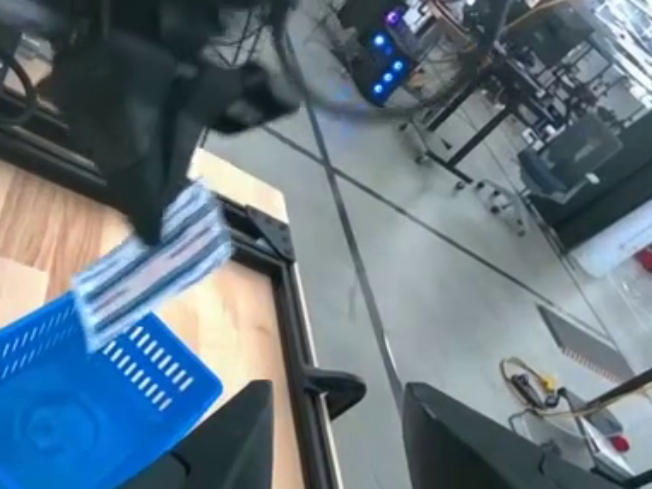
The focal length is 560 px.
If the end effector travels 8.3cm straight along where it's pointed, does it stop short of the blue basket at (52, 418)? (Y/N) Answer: Y
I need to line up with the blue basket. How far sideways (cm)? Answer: 16.0cm left
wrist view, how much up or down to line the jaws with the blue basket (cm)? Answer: 13.3cm down
